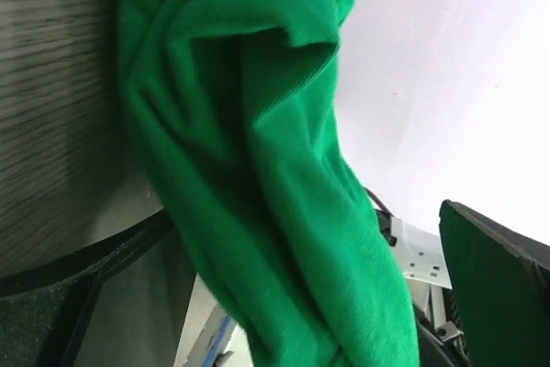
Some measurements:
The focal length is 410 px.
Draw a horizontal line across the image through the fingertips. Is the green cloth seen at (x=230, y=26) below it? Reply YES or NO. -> NO
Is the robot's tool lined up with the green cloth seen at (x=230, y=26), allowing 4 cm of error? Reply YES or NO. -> NO
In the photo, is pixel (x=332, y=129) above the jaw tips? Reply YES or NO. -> YES
